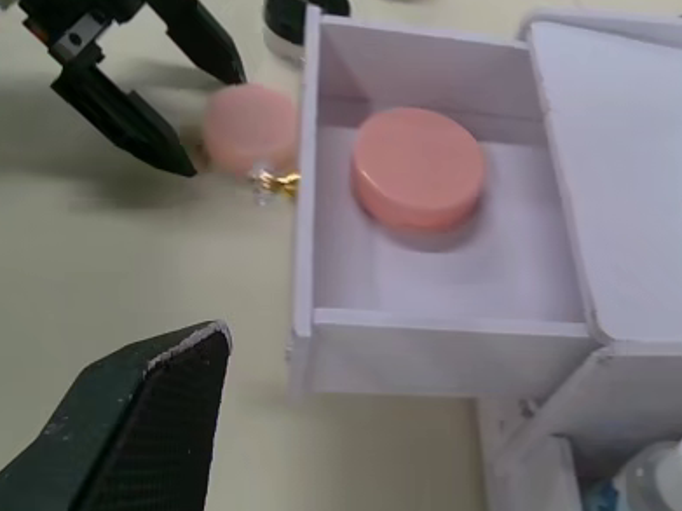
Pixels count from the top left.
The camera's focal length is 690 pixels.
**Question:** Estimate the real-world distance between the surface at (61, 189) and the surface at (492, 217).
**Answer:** ~20.7 centimeters.

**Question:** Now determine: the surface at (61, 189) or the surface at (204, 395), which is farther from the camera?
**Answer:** The surface at (61, 189).

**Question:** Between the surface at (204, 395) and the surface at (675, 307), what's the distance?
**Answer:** ~16.3 centimeters.

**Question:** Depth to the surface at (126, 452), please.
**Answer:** ~6.7 centimeters.

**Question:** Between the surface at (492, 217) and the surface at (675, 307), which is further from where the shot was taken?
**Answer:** The surface at (492, 217).

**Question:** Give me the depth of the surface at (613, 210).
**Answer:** ~22.3 centimeters.

